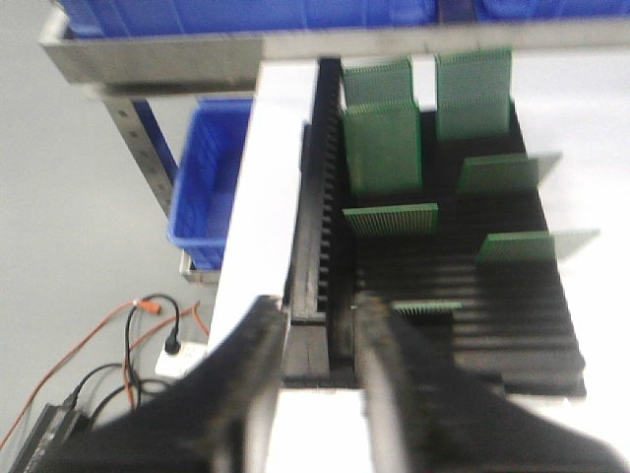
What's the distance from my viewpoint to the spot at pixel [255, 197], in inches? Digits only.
17.4
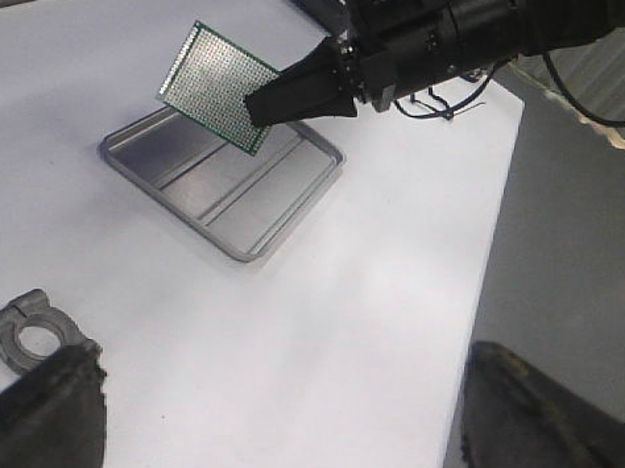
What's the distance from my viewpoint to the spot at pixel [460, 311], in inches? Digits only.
22.9
